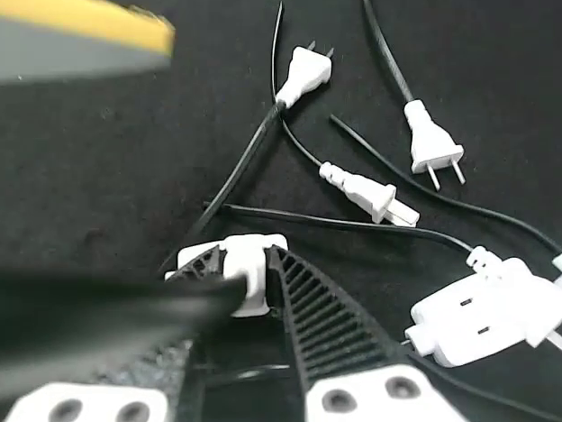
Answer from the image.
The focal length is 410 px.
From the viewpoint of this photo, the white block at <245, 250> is 12.9cm away.
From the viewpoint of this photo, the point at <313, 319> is 9.9cm away.
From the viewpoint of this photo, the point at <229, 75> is 25.2cm away.
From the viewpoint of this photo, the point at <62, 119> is 24.3cm away.
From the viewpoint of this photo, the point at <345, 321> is 10.0cm away.
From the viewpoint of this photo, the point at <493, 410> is 16.7cm away.
